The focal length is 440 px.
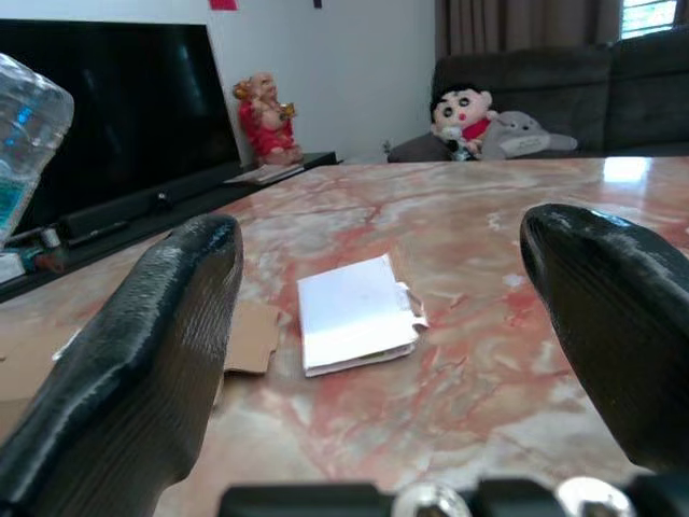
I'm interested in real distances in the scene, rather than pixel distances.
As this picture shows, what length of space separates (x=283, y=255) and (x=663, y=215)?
452 millimetres

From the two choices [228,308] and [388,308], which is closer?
[228,308]

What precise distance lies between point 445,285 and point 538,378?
14.6 centimetres

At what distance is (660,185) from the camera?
0.589 meters

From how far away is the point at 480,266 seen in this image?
1.468 ft

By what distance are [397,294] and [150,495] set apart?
320 millimetres

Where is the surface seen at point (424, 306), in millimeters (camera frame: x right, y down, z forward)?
(76, 51, 394)

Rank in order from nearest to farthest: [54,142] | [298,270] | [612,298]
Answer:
[612,298] < [54,142] < [298,270]

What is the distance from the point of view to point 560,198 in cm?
59.7

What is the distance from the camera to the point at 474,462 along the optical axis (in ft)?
0.781

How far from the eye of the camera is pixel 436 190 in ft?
2.398

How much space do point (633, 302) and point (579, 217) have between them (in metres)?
0.023

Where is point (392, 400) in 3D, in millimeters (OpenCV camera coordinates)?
(35, 100, 291)

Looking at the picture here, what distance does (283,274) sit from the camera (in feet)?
1.674

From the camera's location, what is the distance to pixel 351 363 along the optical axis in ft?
1.070

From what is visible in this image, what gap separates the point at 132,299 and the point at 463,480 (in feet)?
0.732

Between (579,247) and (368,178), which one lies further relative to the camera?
(368,178)

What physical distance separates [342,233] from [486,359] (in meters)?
0.326

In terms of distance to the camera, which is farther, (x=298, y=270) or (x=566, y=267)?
(x=298, y=270)

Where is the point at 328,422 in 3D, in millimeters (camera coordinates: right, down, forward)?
(-8, 112, 282)

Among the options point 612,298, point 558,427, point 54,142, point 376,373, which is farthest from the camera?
point 376,373

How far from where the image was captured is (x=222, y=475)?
10.11 inches

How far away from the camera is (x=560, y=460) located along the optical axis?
0.756 ft
